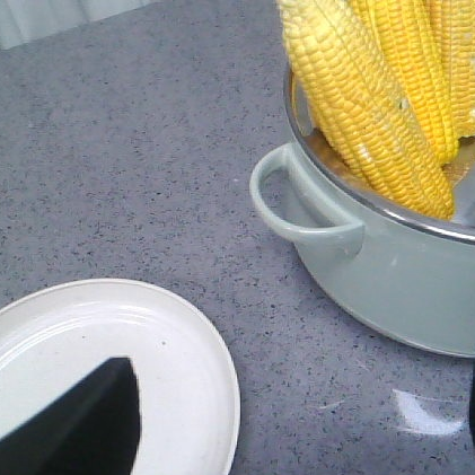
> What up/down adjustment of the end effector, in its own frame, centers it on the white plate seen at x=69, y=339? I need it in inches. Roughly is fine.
down 5
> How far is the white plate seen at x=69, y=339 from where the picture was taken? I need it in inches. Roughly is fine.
15
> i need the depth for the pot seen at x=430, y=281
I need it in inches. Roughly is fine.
11
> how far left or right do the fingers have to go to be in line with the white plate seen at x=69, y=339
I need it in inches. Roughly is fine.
left 6
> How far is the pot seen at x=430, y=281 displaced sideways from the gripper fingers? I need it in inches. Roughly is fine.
right 3
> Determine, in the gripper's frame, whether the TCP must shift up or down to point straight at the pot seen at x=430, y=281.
down
